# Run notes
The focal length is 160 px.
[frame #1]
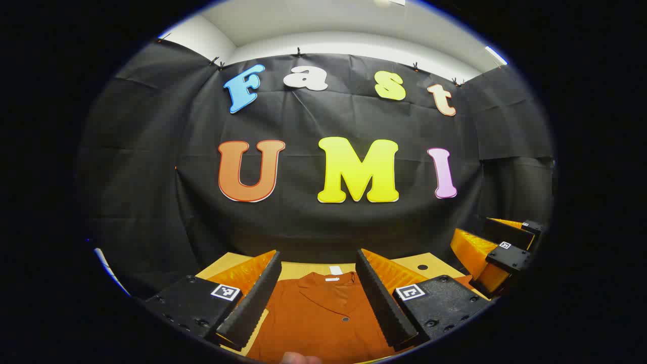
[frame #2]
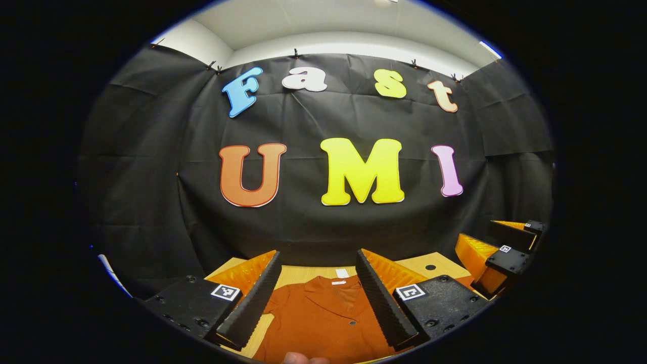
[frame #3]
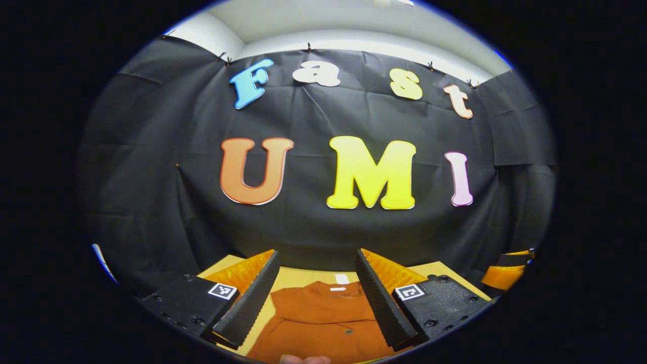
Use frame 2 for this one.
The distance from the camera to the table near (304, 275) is 62.8 centimetres.
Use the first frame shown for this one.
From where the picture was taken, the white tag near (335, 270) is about 65.8 centimetres away.
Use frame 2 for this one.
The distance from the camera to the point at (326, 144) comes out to 66.4 centimetres.
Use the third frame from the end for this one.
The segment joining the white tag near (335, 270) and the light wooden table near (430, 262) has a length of 49.9 centimetres.
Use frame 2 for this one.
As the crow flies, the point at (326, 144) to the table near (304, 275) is 67.3 centimetres.
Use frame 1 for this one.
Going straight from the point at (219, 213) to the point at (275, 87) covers 78.2 centimetres.
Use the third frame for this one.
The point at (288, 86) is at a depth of 60.4 centimetres.
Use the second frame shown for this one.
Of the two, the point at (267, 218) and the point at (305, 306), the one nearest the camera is the point at (305, 306).
